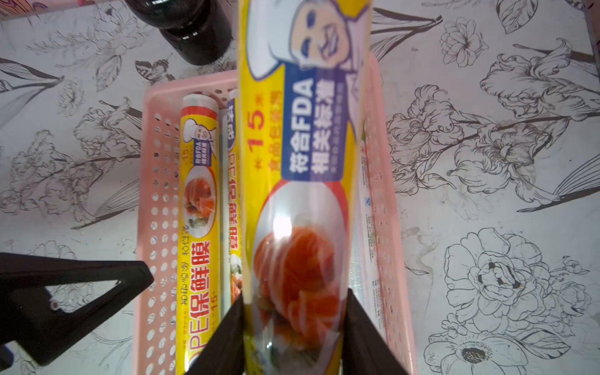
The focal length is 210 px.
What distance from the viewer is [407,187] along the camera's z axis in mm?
263

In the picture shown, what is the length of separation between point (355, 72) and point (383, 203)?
0.16 meters

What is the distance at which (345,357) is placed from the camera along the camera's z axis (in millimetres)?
78

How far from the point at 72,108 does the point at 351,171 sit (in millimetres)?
506

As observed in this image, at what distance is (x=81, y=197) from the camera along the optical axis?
331mm

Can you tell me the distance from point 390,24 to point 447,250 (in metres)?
0.29

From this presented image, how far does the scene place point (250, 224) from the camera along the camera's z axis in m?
0.07

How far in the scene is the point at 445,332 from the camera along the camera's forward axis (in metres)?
0.24

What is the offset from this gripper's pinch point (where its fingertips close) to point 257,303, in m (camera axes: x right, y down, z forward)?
(-0.013, -0.015, -0.027)

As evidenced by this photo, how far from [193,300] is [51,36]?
0.54 m

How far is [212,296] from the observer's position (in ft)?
0.69

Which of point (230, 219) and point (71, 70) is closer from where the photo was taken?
point (230, 219)

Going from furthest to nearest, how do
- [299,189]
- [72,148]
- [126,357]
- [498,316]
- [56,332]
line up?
[72,148], [126,357], [498,316], [56,332], [299,189]

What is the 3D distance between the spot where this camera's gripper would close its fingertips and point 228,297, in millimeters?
168

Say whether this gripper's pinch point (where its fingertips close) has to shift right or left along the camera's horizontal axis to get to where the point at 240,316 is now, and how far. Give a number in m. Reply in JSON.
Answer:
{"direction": "left", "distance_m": 0.021}

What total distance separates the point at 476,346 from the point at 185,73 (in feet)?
1.67

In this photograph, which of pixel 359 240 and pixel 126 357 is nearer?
pixel 359 240

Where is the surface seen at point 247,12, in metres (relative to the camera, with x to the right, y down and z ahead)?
(-0.014, -0.047, 0.061)

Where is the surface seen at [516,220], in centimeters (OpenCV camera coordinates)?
(25.4, 3.9, 24.0)

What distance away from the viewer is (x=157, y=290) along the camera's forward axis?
226 mm

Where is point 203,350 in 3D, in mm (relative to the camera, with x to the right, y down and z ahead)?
(-28, 48, 65)

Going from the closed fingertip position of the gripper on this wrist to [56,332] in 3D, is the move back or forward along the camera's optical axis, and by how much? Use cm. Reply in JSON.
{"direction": "forward", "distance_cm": 2.8}

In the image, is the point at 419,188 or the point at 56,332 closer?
the point at 56,332

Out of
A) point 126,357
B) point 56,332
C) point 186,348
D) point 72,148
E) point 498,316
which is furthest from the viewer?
point 72,148

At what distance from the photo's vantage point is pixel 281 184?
0.202 feet

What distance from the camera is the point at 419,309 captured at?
0.799 feet
